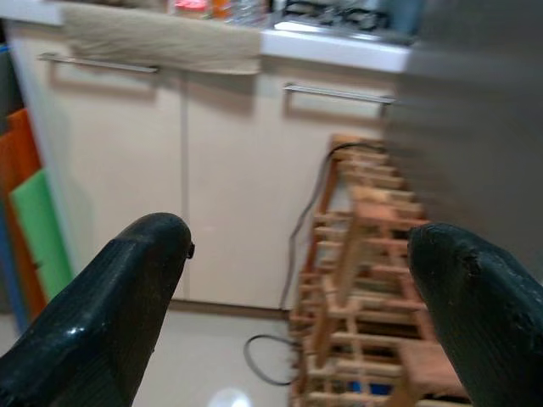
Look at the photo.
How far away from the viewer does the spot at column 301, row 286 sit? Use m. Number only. 0.852
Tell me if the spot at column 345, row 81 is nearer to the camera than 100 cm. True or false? true
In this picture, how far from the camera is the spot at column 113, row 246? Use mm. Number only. 74
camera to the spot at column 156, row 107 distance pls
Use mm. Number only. 649
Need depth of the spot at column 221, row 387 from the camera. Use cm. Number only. 84.2
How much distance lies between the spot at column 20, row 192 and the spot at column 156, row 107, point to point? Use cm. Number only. 33.4
